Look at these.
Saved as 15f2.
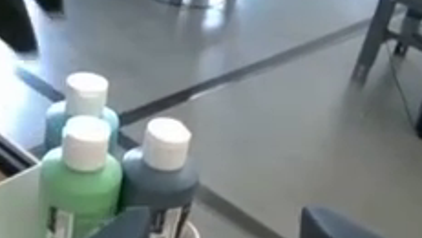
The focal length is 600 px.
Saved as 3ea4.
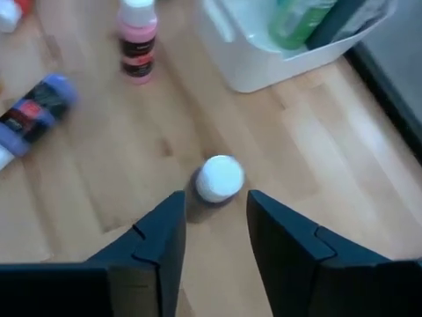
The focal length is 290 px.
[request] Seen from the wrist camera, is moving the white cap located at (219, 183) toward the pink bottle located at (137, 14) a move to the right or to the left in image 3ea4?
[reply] left
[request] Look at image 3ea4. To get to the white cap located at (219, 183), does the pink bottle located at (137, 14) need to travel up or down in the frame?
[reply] down
